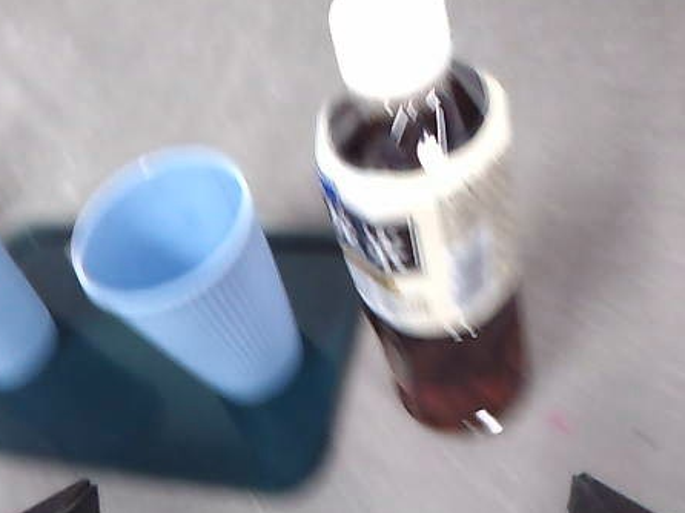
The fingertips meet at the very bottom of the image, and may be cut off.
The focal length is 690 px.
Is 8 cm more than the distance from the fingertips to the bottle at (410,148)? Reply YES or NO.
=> NO
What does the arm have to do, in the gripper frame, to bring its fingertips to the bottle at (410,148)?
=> right 2.2 cm; up 5.0 cm; forward 10.4 cm
